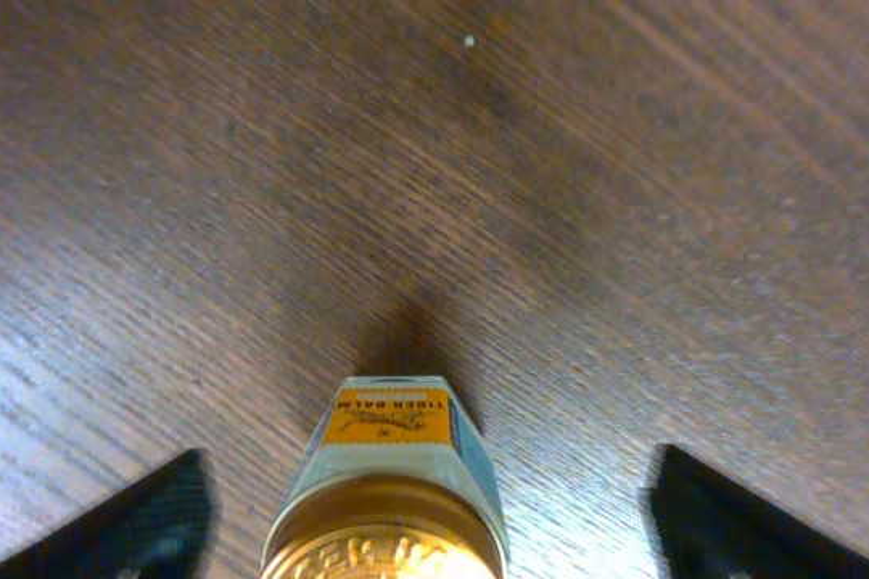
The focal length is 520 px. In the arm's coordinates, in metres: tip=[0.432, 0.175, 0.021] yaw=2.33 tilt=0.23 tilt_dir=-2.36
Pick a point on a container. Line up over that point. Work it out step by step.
Container: at (390, 513)
Spot straight below the gripper: (431, 475)
Offset right in the picture ≈ -0.005 m
Offset up in the picture ≈ 0.006 m (measured in the arm's xy plane; from this camera angle, the point appears below the landing spot)
Picture right, in the arm's axes = (cos(yaw), sin(yaw)) = (cos(2.33), sin(2.33)) = (-0.688, 0.725)
Picture up, in the arm's axes = (-sin(yaw), cos(yaw)) = (-0.725, -0.688)
Move = offset right × picture right + offset up × picture up = -0.005 × (-0.688, 0.725) + 0.006 × (-0.725, -0.688) = (-0.001, -0.008) m
New position = tip + move = (0.432, 0.175) + (-0.001, -0.008) = (0.431, 0.167) m
Distance to move = √((-0.001)² + (-0.008)²) = 0.008 m
Lined up already (within 0.02 m)? 0.008 < 0.02, so yes
